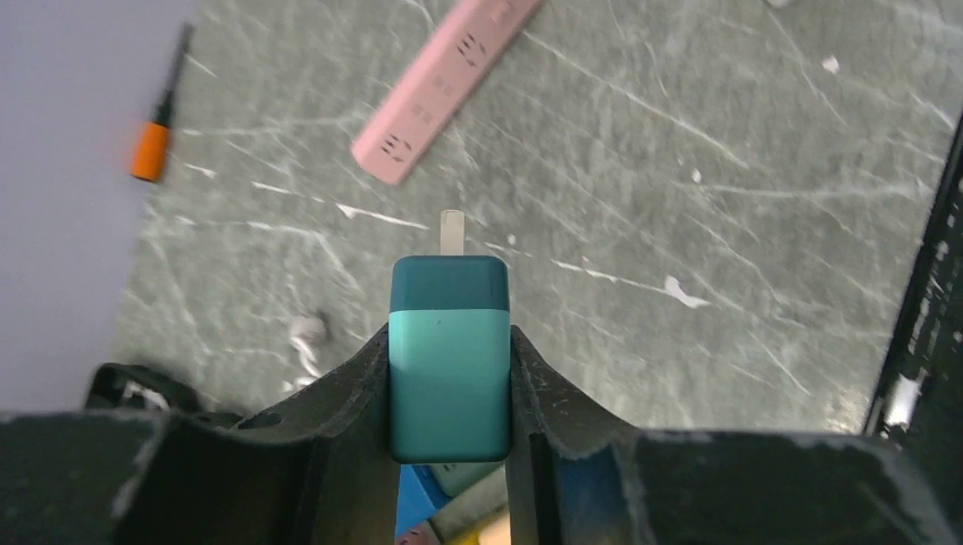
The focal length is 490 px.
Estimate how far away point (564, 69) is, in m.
0.388
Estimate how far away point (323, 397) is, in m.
0.088
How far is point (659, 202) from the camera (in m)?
0.354
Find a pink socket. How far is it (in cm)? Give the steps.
Pixel: (483, 23)
Edges: (417, 57), (467, 96)
Span in pixels = sqrt((467 - 417)^2 + (96 - 57)^2) = 63 px
Actual span: about 5.0 cm
Depth = focal length * actual span / span in pixels = 490 * 5.0 / 63 = 38.9 cm
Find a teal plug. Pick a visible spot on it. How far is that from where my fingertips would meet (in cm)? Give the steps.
Where the fingertips would meet: at (460, 333), depth: about 14.9 cm
Teal plug: at (450, 320), depth: about 10.6 cm
Forward = object depth - fingertip depth = 10.6 - 14.9 = -4.3 cm
Right of the fingertips: about 0.0 cm
Down from the fingertips: about -0.8 cm
Straight-line distance = sqrt(forward^2 + right^2 + down^2) = sqrt((-4.3)^2 + 0.0^2 + (-0.8)^2) = 4.4 cm
